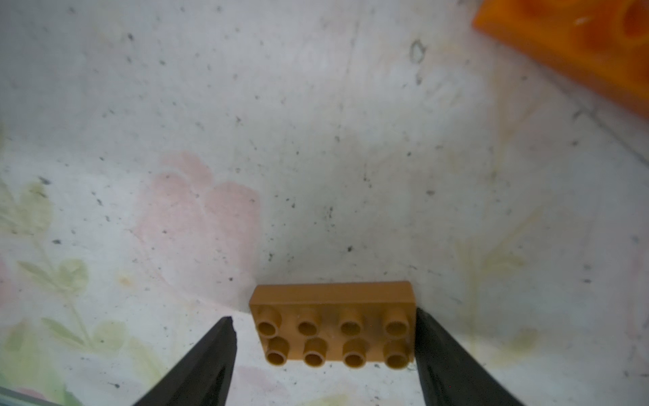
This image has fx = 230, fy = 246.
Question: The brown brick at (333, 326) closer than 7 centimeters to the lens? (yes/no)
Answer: no

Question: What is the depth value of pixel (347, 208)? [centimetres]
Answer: 8.0 centimeters

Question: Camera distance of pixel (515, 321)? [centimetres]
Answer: 9.1 centimeters

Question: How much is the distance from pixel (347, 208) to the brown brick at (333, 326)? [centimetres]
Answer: 4.6 centimeters

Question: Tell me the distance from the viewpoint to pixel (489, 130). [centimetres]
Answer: 6.6 centimeters

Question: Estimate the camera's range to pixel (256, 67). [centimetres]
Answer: 6.7 centimeters

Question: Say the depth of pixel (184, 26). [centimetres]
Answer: 6.5 centimeters

